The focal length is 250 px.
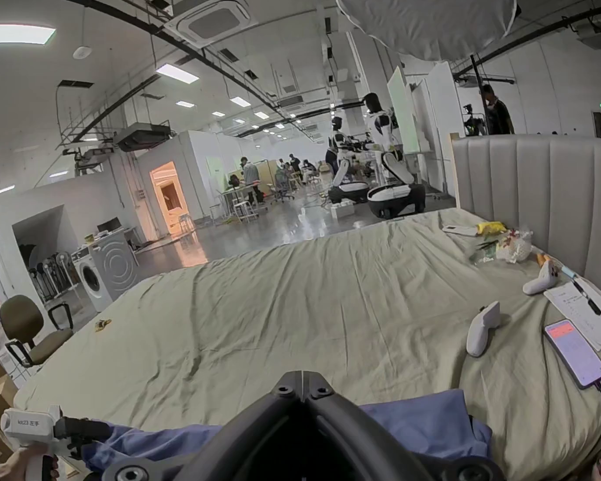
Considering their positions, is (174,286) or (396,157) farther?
(396,157)

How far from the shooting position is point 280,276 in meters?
0.88

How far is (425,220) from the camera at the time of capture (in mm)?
1045

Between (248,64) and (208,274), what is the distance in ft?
27.34

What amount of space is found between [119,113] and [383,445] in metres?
9.15

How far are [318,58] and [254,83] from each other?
2223 mm

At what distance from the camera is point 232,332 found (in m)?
0.60

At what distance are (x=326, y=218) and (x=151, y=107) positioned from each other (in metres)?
6.77

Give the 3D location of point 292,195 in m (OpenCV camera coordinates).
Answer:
(-0.229, -1.255, 6.804)

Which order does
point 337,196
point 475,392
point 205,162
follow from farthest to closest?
point 205,162, point 337,196, point 475,392

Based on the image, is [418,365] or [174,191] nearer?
[418,365]

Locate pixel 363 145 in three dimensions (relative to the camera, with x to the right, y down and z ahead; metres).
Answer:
(0.721, -1.108, 2.690)

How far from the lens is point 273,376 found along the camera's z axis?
0.42 meters

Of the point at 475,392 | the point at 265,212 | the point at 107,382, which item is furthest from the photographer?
the point at 265,212

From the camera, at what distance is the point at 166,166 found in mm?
6978

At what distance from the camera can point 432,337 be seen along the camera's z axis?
40.8 centimetres

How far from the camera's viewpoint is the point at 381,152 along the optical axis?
2.75 metres

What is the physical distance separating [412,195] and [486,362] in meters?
2.73

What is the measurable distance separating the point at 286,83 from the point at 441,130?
6133mm

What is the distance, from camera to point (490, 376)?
10.90 inches

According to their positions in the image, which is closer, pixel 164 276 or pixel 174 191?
pixel 164 276

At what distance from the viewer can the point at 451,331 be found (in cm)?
40.4

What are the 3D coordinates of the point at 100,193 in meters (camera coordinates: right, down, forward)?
(-6.159, -1.653, 5.999)
